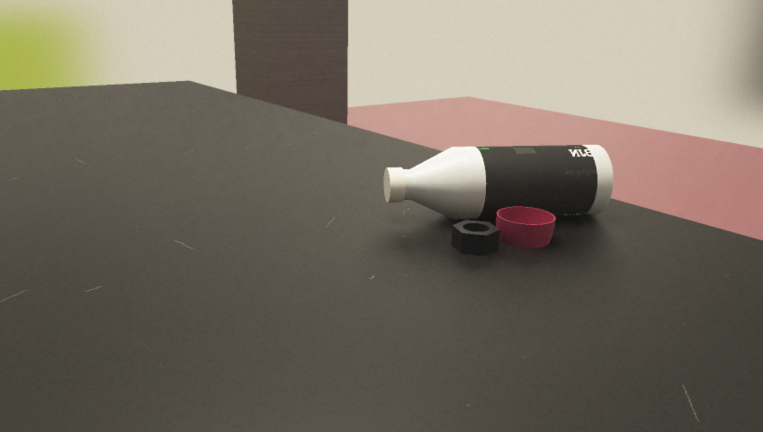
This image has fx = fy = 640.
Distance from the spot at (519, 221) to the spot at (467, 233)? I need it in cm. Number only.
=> 7.9
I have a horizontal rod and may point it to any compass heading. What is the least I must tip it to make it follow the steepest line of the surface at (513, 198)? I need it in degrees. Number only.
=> 79
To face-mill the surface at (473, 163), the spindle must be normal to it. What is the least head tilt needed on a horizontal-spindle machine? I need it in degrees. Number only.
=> 47
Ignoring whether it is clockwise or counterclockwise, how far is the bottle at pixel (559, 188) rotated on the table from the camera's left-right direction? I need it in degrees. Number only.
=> 10
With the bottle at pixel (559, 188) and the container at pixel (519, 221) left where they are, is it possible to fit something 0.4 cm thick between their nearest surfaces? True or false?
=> true
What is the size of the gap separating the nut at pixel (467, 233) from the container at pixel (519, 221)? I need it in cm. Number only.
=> 0.9
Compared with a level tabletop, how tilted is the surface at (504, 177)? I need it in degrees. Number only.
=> 67
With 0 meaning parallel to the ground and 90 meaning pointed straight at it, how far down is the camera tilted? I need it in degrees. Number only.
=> 18
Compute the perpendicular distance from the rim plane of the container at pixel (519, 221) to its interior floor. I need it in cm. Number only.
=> 1.5
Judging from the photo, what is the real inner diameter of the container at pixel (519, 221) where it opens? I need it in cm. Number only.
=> 4.4
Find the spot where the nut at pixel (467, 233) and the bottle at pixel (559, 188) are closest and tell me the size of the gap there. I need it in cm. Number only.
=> 2.6
